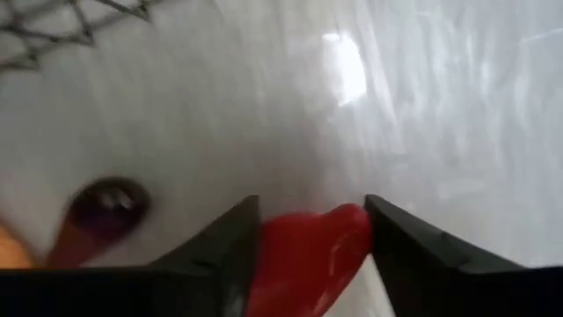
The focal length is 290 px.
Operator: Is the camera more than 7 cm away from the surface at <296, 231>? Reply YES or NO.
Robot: YES
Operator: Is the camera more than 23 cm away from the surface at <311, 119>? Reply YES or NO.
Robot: NO
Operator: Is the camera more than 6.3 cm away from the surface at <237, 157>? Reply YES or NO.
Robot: YES
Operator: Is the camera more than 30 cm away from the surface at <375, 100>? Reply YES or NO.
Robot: NO
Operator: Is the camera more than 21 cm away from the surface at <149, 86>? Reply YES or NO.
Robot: NO
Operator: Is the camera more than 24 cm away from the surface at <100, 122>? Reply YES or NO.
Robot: NO
